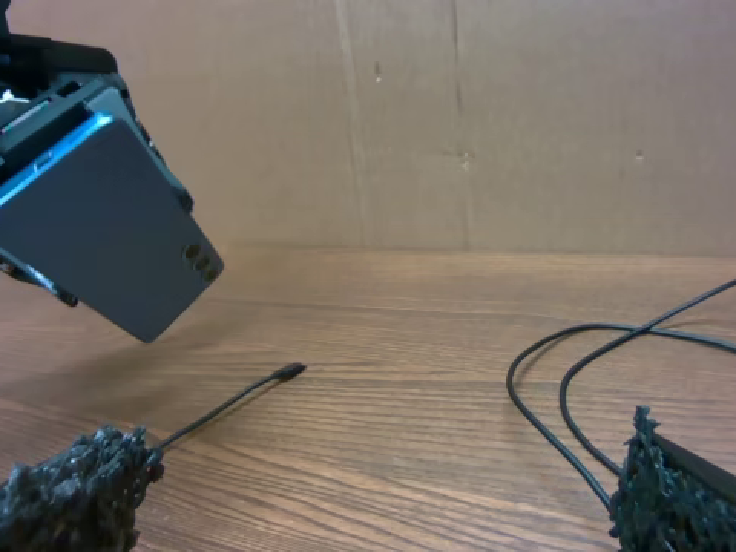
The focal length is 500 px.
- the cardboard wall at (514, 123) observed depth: 0.565 meters
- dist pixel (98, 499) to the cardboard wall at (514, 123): 0.569 meters
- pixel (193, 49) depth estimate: 0.687 meters
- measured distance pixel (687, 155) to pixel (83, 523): 0.599 meters
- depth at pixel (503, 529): 0.283 meters
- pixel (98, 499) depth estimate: 0.082 meters
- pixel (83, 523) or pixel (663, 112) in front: pixel (83, 523)
